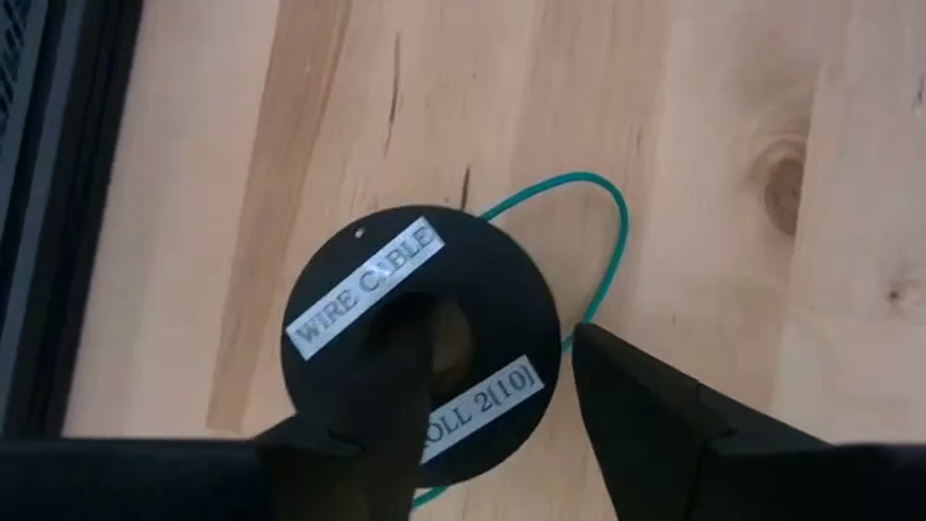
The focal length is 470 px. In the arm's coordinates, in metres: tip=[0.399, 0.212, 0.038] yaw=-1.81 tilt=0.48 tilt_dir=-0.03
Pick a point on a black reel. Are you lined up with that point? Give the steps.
Black reel: pixel (499, 282)
Spot straight below the gripper: (510, 346)
Gap right in the image ≈ -0.002 m
Gap up in the image ≈ 0.015 m
Image right, in the arm's axes = (cos(yaw), sin(yaw)) = (cos(-1.81), sin(-1.81)) = (-0.237, -0.972)
Image up, in the arm's axes = (-sin(yaw), cos(yaw)) = (0.972, -0.237)
Move = gap right × image right + gap up × image up = -0.002 × (-0.237, -0.972) + 0.015 × (0.972, -0.237) = (0.015, -0.002) m
Target = tip + move = (0.399, 0.212) + (0.015, -0.002) = (0.414, 0.210) m
Distance to move = √(0.015² + (-0.002)²) = 0.015 m
Lined up (within 0.02 m)? 0.015 < 0.02, so yes
